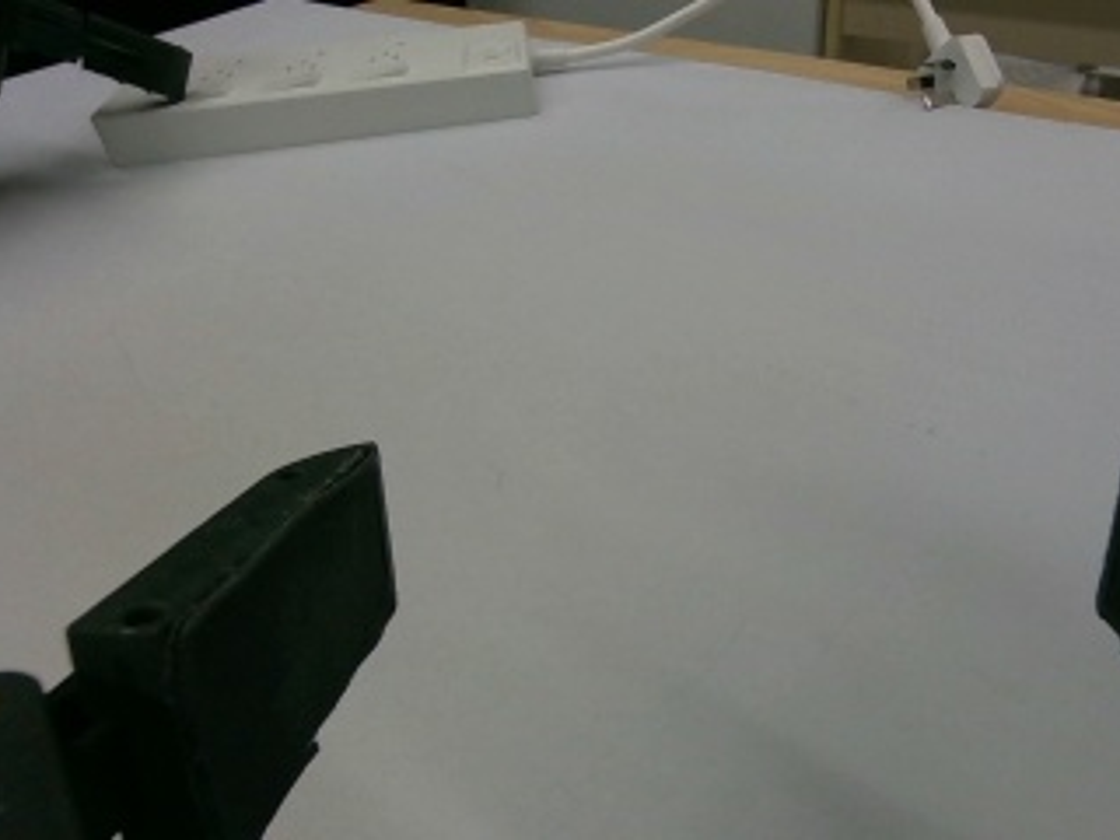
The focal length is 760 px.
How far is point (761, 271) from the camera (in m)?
0.27
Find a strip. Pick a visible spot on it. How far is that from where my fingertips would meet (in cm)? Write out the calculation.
Where the fingertips would meet: at (733, 478), depth ≈ 11.2 cm
Strip: at (320, 78), depth ≈ 38.3 cm
Forward = object depth − fingertip depth = 38.3 − 11.2 = 27.1 cm
Right of the fingertips ≈ -18.8 cm
Down from the fingertips ≈ -18.3 cm
Total distance = √(forward² + right² + down²) = √(27.1² + (-18.8)² + (-18.3)²) = 37.7 cm
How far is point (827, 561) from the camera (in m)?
0.18
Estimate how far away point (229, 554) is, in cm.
6.7
